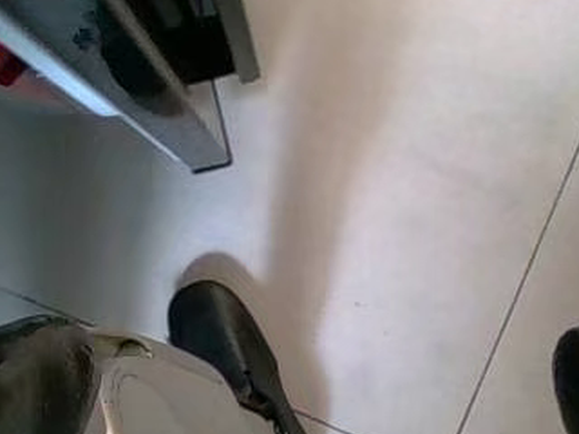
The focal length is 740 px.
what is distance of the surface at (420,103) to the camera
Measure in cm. Roughly 59.5 cm.
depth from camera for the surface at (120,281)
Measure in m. Roughly 0.607 m.
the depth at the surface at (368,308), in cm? Roughly 59.5 cm.
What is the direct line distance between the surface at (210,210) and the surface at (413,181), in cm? Roughly 16.7 cm.
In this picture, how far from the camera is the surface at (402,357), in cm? Roughly 59.2 cm.
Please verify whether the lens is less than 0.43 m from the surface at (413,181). No.
